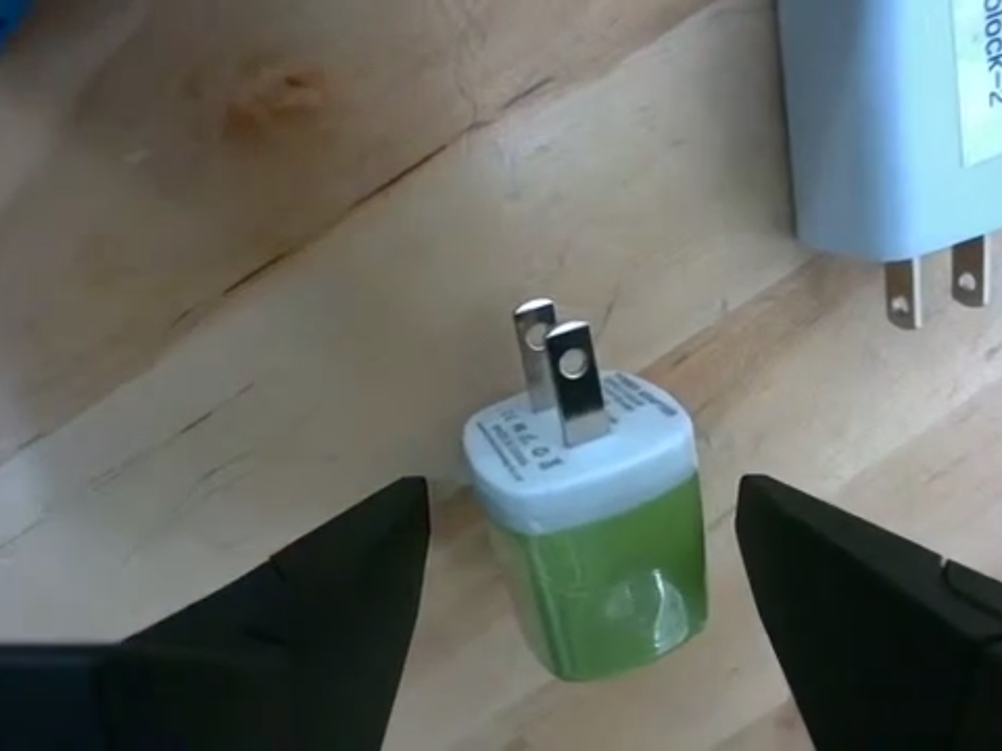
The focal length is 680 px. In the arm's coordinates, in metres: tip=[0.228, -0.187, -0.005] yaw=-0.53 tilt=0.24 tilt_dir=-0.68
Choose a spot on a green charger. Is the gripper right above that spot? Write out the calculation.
Green charger: pixel (579, 447)
Going straight down, the gripper lands at: (590, 499)
Gap right in the picture ≈ -0.008 m
Gap up in the picture ≈ 0.020 m
Picture right, in the arm's axes = (cos(yaw), sin(yaw)) = (cos(-0.53), sin(-0.53)) = (0.863, -0.506)
Picture up, in the arm's axes = (-sin(yaw), cos(yaw)) = (0.506, 0.863)
Move = gap right × picture right + gap up × picture up = -0.008 × (0.863, -0.506) + 0.020 × (0.506, 0.863) = (0.003, 0.021) m
New position = tip + move = (0.228, -0.187) + (0.003, 0.021) = (0.231, -0.166) m
Distance to move = √(0.003² + 0.021²) = 0.021 m
Lined up (within 0.02 m)? 0.021 ≥ 0.02, so no
